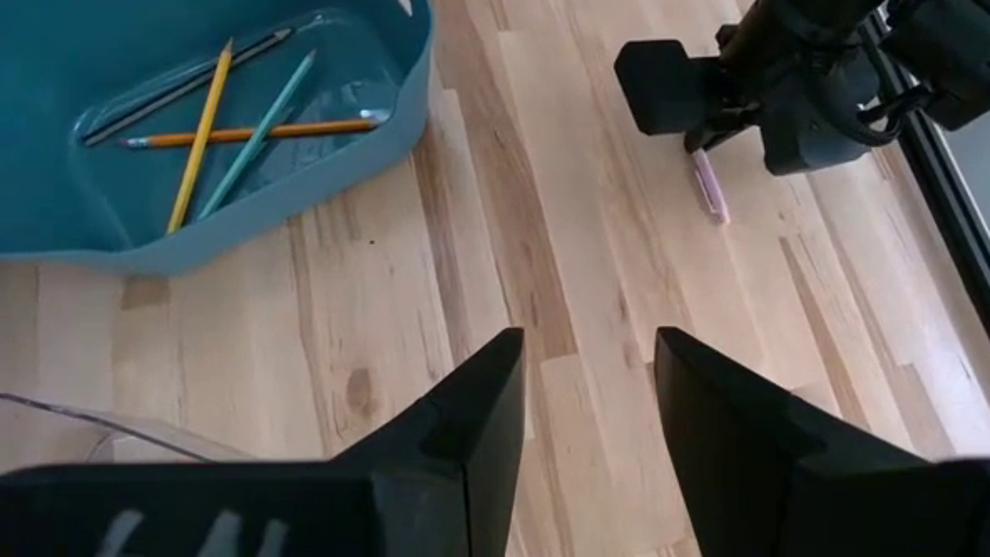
From the hand camera, give the teal bin seen at (x=121, y=22)'s vertical offset from the gripper centerline. Roughly is fine.
Answer: 8 cm up.
The teal bin seen at (x=121, y=22) is on the left or the right of the end effector?
Answer: Left.
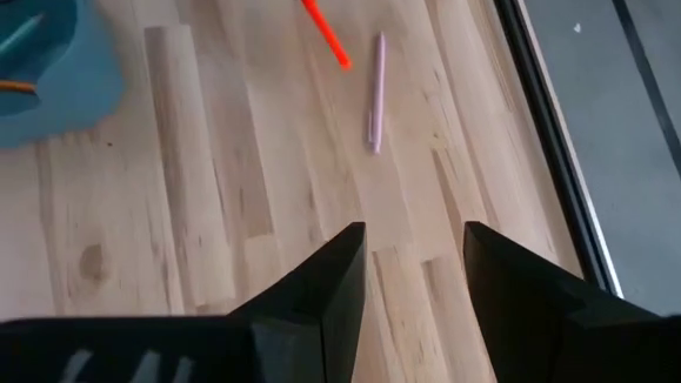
From the hand camera, give the teal bin seen at (x=59, y=59)'s vertical offset from the gripper centerline. Roughly is fine.
Answer: 4 cm up.
The teal bin seen at (x=59, y=59) is on the left or the right of the end effector?
Answer: Left.
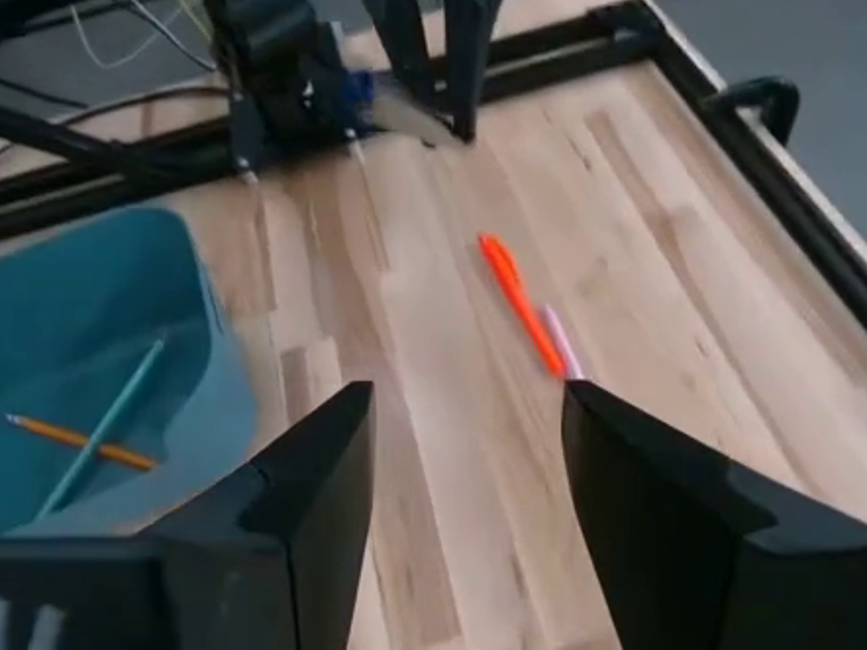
The red-orange pen seen at (x=497, y=256) is on the left or the right of the end effector?
Answer: Right.
